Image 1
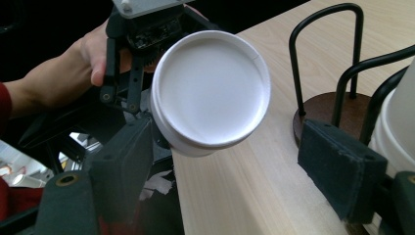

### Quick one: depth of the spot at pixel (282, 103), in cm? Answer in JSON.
{"answer_cm": 31.1}

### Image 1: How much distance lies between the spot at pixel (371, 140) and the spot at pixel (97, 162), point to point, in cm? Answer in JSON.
{"answer_cm": 16.0}

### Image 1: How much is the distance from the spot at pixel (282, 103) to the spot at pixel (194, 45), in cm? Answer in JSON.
{"answer_cm": 23.4}

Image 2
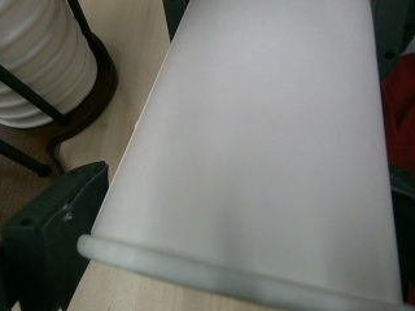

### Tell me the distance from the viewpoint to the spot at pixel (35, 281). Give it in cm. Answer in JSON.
{"answer_cm": 6.2}

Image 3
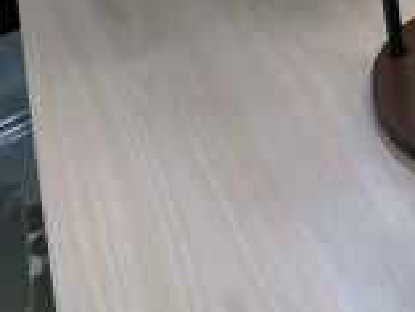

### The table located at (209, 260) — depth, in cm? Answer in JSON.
{"answer_cm": 23.8}

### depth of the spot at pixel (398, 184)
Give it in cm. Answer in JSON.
{"answer_cm": 23.7}

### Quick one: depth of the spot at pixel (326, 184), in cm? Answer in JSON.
{"answer_cm": 24.7}

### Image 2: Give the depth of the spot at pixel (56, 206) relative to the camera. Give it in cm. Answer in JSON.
{"answer_cm": 6.5}

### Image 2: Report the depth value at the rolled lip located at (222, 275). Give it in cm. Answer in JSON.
{"answer_cm": 5.0}

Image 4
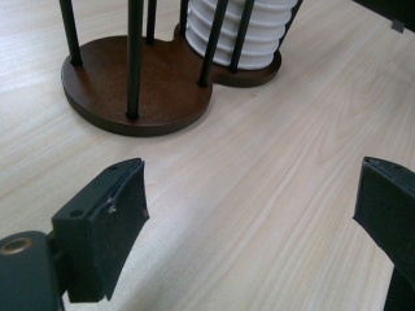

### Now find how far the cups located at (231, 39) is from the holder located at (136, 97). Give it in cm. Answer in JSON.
{"answer_cm": 10.0}

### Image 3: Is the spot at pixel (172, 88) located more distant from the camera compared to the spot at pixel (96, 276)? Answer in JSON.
{"answer": true}

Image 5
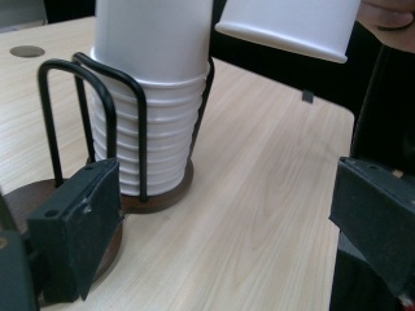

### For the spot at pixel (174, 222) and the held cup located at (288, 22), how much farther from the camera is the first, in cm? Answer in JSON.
{"answer_cm": 10.6}

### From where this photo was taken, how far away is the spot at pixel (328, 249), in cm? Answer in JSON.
{"answer_cm": 27.0}

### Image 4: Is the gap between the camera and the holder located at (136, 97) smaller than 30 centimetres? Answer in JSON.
{"answer": true}

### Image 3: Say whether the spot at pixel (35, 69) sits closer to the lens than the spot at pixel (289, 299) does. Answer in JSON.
{"answer": false}

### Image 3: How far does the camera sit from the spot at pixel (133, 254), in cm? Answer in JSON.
{"answer_cm": 25.1}

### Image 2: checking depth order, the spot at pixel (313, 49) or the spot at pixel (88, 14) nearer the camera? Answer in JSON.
{"answer": "spot at pixel (313, 49)"}

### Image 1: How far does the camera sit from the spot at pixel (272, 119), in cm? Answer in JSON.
{"answer_cm": 29.8}

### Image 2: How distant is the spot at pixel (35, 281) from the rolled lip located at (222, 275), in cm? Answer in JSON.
{"answer_cm": 4.4}

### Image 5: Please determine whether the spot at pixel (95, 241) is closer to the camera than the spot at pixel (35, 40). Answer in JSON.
{"answer": true}

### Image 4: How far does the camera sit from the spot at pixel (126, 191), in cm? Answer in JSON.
{"answer_cm": 8.4}

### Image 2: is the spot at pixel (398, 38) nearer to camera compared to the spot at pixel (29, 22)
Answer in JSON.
{"answer": true}

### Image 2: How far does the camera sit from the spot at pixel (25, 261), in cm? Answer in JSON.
{"answer_cm": 6.1}

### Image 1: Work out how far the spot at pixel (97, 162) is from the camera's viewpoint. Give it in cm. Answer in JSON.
{"answer_cm": 6.7}

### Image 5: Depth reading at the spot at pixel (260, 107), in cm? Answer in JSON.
{"answer_cm": 45.8}

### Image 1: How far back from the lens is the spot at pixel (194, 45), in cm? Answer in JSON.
{"answer_cm": 10.9}

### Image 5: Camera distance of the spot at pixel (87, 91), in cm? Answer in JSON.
{"answer_cm": 38.7}

